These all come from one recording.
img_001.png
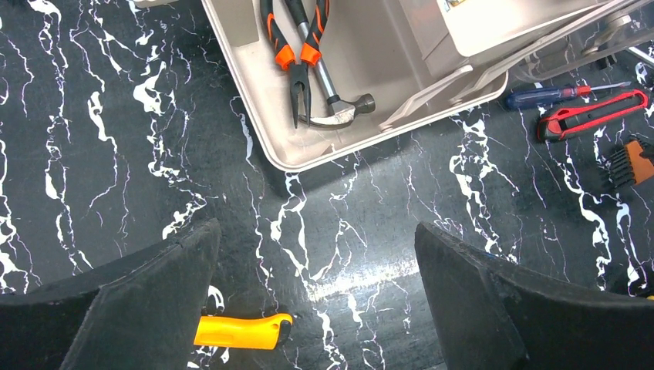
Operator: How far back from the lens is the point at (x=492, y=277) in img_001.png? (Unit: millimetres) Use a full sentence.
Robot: The point at (x=492, y=277) in img_001.png lies at roughly 85 millimeters from the camera.
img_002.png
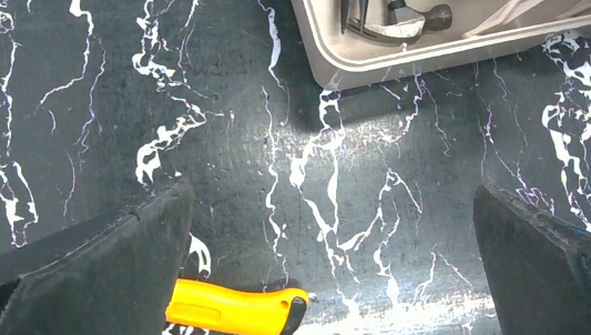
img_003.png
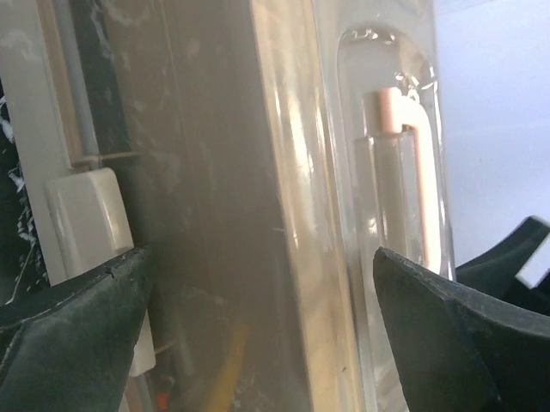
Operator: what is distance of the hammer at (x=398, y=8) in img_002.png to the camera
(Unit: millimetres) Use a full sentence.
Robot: Seen from the camera, the hammer at (x=398, y=8) in img_002.png lies at a depth of 356 millimeters.
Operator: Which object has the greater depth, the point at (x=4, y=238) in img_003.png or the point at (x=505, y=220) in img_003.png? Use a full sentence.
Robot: As for the point at (x=4, y=238) in img_003.png and the point at (x=505, y=220) in img_003.png, the farther away is the point at (x=505, y=220) in img_003.png.
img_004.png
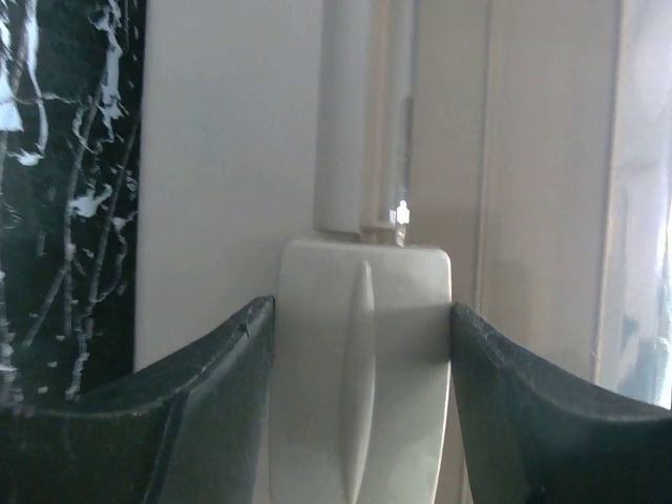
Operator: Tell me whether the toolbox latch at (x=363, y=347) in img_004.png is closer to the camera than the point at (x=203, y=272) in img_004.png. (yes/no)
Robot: Yes.
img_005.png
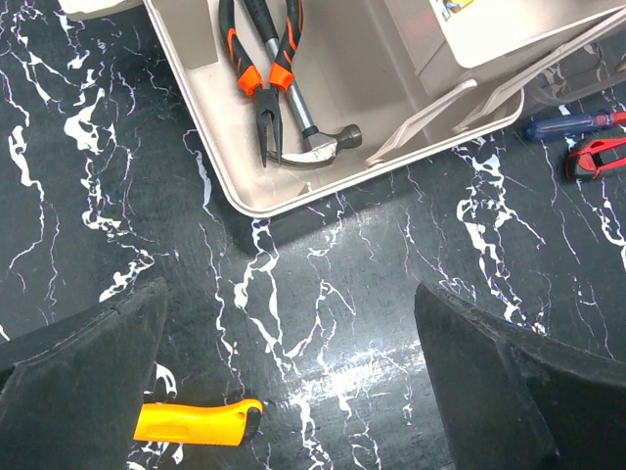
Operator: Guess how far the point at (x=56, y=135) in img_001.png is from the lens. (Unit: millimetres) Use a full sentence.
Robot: The point at (x=56, y=135) in img_001.png appears at a camera distance of 331 millimeters.
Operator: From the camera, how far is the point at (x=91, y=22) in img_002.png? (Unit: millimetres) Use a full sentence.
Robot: The range from the camera to the point at (x=91, y=22) in img_002.png is 356 millimeters.
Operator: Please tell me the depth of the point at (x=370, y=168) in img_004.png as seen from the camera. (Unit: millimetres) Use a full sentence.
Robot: From the lens, the point at (x=370, y=168) in img_004.png is about 136 millimeters away.
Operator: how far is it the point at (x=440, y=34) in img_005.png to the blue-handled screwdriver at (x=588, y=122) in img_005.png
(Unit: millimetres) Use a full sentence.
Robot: The actual distance between the point at (x=440, y=34) in img_005.png and the blue-handled screwdriver at (x=588, y=122) in img_005.png is close to 262 millimeters.
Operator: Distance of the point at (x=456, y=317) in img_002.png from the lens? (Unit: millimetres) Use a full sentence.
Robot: Measured from the camera, the point at (x=456, y=317) in img_002.png is 355 millimeters away.
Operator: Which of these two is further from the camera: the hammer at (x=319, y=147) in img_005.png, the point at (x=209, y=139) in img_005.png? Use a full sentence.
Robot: Of the hammer at (x=319, y=147) in img_005.png and the point at (x=209, y=139) in img_005.png, the one with the larger depth is the hammer at (x=319, y=147) in img_005.png.
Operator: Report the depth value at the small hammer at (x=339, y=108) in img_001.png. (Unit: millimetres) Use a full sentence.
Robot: From the lens, the small hammer at (x=339, y=108) in img_001.png is about 348 millimeters away.
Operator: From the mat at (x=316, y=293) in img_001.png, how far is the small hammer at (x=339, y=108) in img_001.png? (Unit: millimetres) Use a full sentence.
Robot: The direct distance between the mat at (x=316, y=293) in img_001.png and the small hammer at (x=339, y=108) in img_001.png works out to 195 millimeters.
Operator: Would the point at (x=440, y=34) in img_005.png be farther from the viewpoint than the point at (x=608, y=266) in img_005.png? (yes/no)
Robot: No.
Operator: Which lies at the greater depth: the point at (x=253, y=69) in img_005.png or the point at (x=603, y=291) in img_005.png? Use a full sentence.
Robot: Seen from the camera, of the point at (x=253, y=69) in img_005.png and the point at (x=603, y=291) in img_005.png the further one is the point at (x=603, y=291) in img_005.png.
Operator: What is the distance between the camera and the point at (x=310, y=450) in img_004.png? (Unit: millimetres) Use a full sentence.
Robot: Along the camera's viewing axis, the point at (x=310, y=450) in img_004.png is 135 millimeters out.
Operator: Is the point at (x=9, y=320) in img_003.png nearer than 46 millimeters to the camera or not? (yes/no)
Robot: No.
